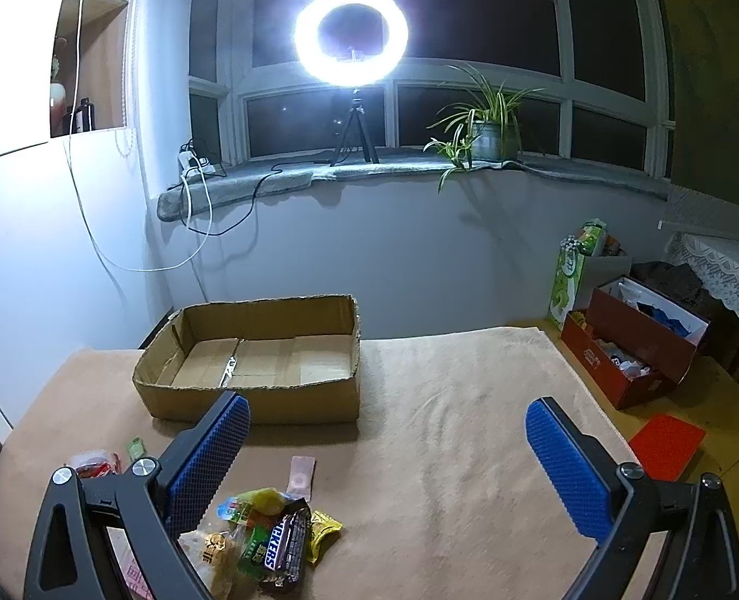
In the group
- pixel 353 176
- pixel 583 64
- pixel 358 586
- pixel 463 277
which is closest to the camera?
pixel 358 586

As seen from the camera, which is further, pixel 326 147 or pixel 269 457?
pixel 326 147

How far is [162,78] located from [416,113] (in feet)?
3.487

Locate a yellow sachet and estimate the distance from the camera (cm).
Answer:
(320,531), 21.1 cm

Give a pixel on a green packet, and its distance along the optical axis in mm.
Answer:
(256,549), 192 mm

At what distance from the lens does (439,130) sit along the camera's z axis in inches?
53.92

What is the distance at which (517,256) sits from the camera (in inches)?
32.63

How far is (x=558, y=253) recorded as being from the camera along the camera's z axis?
82.3cm

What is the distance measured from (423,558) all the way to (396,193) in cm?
71.0

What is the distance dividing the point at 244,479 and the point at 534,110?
1750mm

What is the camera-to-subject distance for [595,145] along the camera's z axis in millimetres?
1345

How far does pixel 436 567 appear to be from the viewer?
0.609 ft

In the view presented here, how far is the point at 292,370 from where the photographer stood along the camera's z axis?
1.309 ft

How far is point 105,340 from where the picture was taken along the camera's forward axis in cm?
55.7

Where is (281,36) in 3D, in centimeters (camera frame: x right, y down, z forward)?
(-41.1, -117.3, 111.5)

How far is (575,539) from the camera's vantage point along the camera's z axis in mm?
179

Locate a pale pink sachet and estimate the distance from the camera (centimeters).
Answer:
[300,475], 26.9 centimeters

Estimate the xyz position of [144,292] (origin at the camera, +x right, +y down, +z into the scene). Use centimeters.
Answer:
(-58.1, -1.9, 72.5)

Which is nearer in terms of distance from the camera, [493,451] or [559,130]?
[493,451]

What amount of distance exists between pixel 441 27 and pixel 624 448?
1.634 meters
